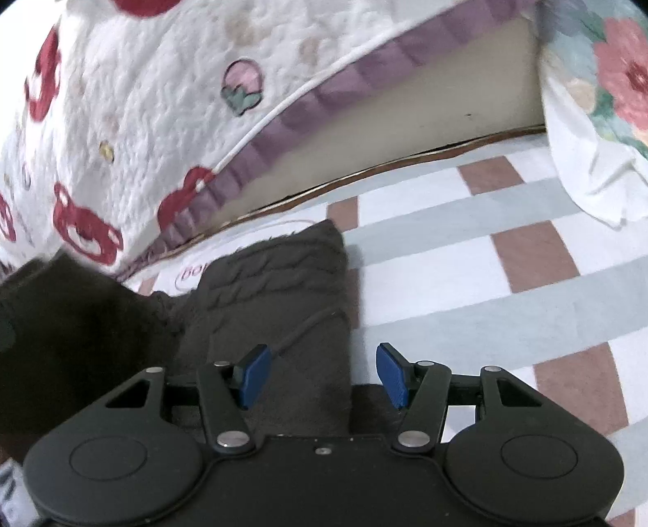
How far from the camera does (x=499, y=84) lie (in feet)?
0.97

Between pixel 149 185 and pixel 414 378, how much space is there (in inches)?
20.54

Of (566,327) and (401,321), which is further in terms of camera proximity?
(401,321)

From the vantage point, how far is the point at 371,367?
0.769ft

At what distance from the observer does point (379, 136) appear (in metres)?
0.38

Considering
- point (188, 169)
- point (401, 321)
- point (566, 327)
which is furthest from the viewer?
point (188, 169)

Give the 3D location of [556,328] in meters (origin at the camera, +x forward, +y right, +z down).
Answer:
(0.177, 0.175, 0.046)

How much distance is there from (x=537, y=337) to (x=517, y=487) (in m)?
0.19

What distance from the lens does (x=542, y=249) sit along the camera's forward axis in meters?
0.22

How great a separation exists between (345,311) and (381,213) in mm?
153

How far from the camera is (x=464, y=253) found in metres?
0.26

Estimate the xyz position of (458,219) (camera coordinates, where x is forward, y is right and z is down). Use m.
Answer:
(0.292, 0.138, -0.046)

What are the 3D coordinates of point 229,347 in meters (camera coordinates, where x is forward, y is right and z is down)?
(0.251, -0.082, 0.072)

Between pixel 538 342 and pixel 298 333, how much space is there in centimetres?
18.4

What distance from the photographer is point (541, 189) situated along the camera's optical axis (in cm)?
26.1

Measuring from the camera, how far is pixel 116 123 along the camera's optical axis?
1.221 ft

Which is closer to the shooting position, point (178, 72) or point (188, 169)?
point (178, 72)

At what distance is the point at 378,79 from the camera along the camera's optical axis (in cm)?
30.4

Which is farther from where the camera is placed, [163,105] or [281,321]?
[163,105]

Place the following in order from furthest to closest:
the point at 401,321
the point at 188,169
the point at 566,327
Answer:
the point at 188,169
the point at 401,321
the point at 566,327

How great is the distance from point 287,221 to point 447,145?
253mm

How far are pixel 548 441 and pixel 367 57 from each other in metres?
0.36

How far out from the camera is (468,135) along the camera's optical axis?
1.191ft
